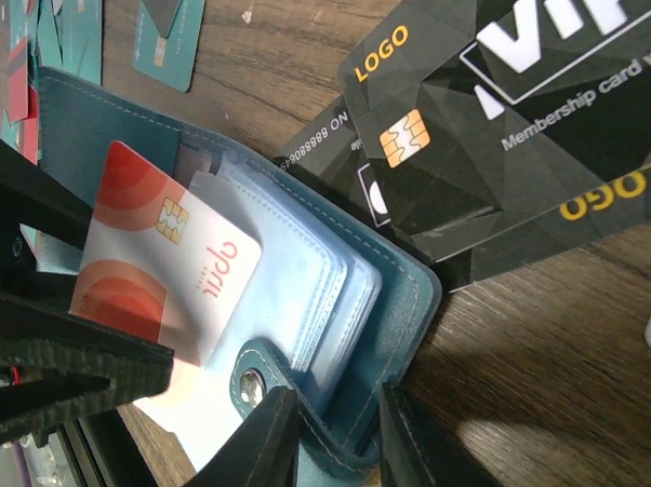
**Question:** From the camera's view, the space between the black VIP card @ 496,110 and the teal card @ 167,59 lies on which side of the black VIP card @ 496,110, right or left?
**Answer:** Left

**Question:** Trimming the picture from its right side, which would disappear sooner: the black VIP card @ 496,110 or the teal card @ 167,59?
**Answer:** The black VIP card

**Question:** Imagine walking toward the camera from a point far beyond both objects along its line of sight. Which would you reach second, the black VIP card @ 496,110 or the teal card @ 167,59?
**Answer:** The black VIP card

